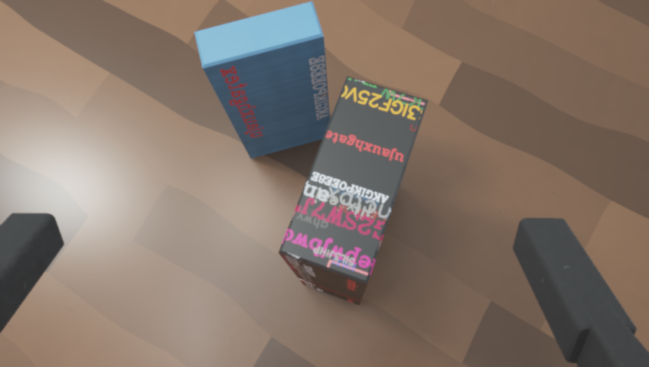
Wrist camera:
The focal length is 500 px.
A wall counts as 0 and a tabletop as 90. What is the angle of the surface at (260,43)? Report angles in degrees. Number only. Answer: 90
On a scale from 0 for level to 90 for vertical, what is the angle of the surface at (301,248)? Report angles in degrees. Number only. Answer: 0
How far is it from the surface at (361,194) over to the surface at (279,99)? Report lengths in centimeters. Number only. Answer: 7
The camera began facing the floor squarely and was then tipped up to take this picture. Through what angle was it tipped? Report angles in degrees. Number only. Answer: 18
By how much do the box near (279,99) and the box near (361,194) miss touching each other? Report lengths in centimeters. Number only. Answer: 2
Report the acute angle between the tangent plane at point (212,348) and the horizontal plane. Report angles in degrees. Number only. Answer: 0
